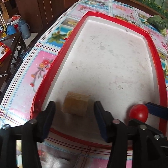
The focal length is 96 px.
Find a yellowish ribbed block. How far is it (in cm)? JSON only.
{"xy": [75, 105], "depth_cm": 10.5}
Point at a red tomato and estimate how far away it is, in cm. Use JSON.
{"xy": [139, 111], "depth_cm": 9.8}
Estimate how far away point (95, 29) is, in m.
0.221
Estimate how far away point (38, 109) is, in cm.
11.2
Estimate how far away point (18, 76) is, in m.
0.144
